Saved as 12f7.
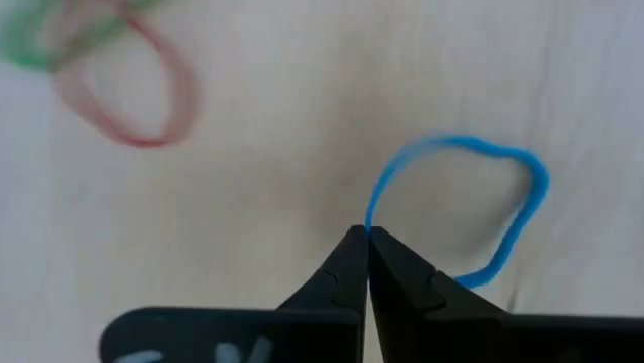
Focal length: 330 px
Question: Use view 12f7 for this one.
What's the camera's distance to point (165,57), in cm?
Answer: 10.9 cm

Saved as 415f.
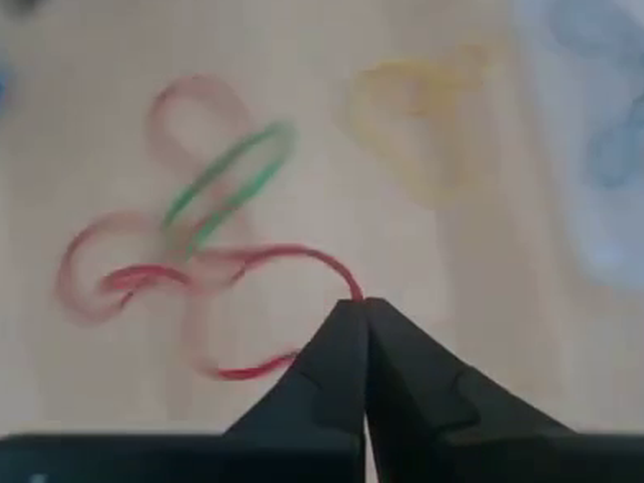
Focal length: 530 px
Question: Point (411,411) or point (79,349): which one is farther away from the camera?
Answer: Point (79,349)

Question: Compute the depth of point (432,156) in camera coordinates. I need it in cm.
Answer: 27.0 cm

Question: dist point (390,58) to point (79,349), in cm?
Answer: 19.9 cm

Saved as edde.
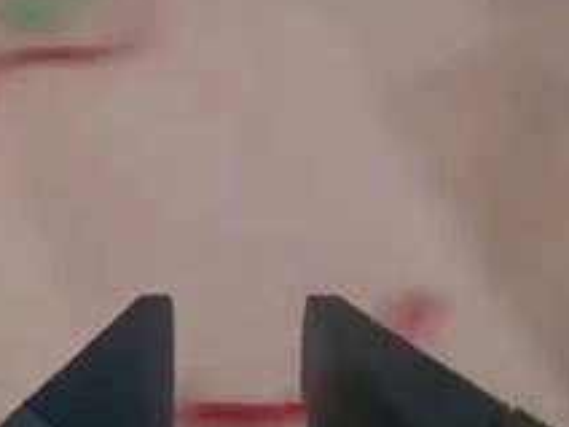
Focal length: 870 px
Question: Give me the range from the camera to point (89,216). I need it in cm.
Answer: 20.7 cm

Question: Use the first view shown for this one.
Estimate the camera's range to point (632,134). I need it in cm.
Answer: 10.5 cm

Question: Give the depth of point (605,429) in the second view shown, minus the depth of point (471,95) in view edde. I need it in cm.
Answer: 3.6 cm

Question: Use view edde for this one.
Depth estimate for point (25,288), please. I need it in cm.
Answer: 19.5 cm

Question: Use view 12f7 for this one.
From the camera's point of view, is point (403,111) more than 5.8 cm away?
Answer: Yes

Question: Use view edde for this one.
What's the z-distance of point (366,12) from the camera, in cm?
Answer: 24.9 cm

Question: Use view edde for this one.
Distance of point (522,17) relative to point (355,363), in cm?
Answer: 19.0 cm

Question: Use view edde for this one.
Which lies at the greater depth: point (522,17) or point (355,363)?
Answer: Point (522,17)

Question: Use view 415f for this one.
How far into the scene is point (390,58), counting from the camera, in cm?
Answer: 27.0 cm

